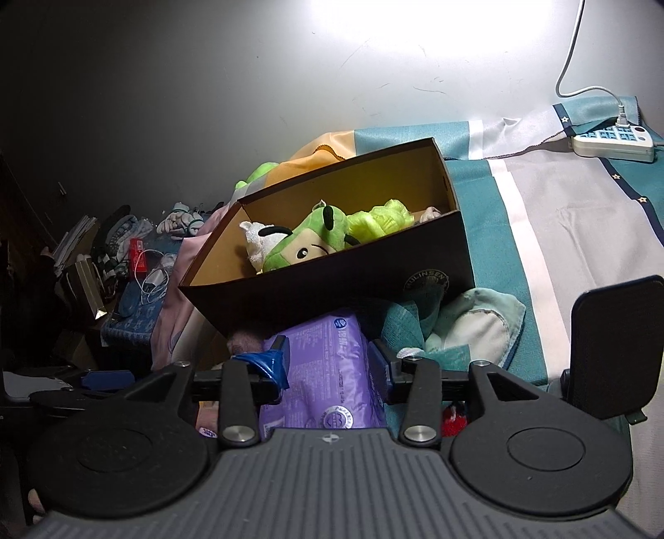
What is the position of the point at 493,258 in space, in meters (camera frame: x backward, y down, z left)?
(-0.322, -0.012, -0.187)

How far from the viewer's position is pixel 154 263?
79.4 centimetres

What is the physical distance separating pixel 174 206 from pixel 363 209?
2.355 ft

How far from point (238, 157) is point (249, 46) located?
30.6 cm

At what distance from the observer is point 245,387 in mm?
76

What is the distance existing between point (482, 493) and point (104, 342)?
986 mm

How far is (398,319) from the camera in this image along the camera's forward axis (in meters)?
0.250

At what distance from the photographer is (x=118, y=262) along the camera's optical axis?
0.824 metres

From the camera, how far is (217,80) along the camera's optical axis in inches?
24.52

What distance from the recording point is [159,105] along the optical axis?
0.703 meters

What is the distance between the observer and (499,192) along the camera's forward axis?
1.296ft

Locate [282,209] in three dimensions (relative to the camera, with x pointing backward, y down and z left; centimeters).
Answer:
(-48.5, -9.5, 7.7)

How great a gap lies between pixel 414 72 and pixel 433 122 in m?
0.113

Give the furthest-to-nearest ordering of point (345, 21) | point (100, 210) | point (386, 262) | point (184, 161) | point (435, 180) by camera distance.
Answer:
point (100, 210), point (184, 161), point (345, 21), point (435, 180), point (386, 262)

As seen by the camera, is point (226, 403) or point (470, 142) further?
point (470, 142)

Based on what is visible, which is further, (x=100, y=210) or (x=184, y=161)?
(x=100, y=210)

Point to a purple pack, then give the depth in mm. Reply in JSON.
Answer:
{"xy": [324, 373], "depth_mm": 223}

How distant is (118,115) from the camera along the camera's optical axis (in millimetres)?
759
